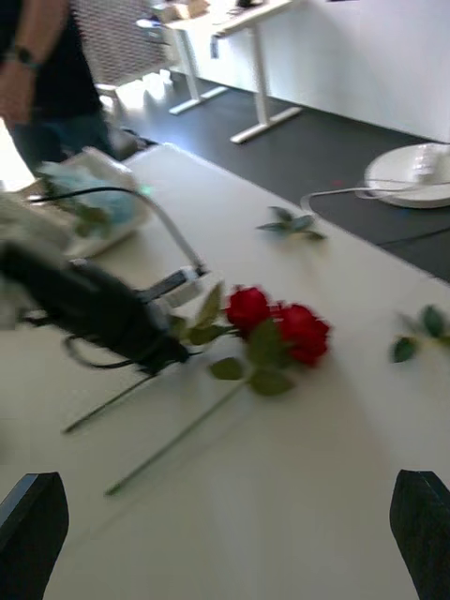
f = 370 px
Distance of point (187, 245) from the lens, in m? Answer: around 0.728 metres
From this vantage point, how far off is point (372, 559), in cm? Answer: around 33.4 centimetres
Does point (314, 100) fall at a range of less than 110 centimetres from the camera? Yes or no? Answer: no
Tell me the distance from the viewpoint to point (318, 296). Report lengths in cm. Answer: around 56.3 centimetres
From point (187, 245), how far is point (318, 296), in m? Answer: around 0.289 metres
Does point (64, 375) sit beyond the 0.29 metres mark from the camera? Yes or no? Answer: yes
